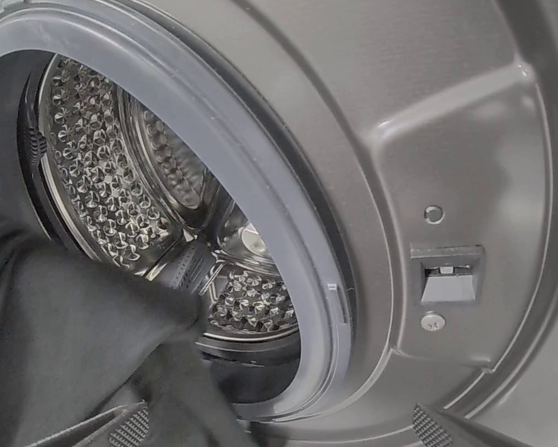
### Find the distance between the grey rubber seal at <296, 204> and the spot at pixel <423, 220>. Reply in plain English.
I get 3.6 centimetres.

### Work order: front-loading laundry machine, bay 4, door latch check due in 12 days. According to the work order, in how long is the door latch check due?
In 12 days

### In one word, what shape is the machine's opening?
Round

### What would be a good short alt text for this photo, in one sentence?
Dark fabric at the open mouth of a front-loading laundry machine.

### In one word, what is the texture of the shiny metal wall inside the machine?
Bumpy

